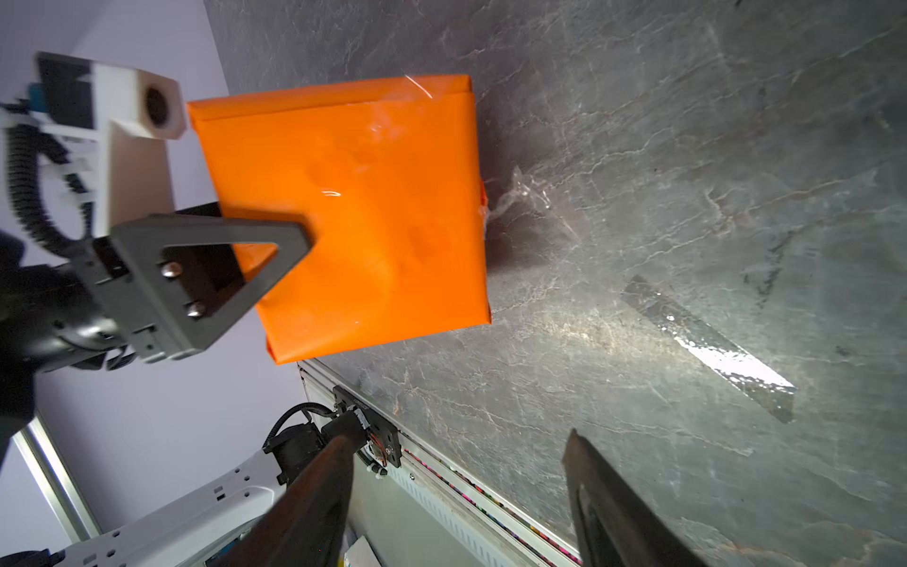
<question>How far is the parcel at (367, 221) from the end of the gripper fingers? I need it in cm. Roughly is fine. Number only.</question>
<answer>13</answer>
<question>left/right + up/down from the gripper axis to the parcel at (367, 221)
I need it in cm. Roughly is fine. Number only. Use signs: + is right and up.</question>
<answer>[-5, 3]</answer>
